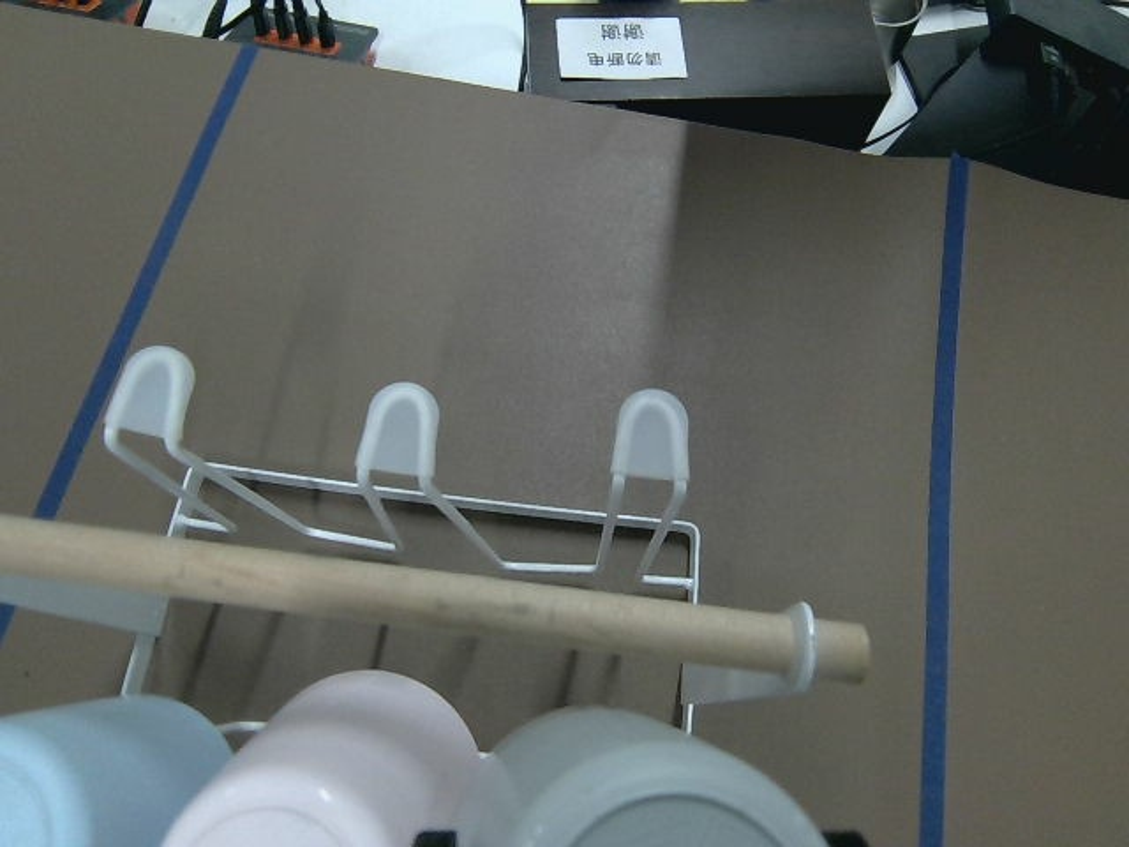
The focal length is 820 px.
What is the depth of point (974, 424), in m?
0.397
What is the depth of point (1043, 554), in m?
0.375
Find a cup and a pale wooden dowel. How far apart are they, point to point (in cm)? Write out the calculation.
Cup: pixel (99, 772), depth ≈ 19.3 cm
Pale wooden dowel: pixel (320, 586), depth ≈ 18.7 cm
Gap across the image ≈ 7.1 cm
Depth gap = 19.3 - 18.7 = 0.6 cm
Total distance = √(gap across the image² + depth gap²) = √(7.1² + 0.6²) = 7.1 cm
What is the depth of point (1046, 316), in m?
0.420
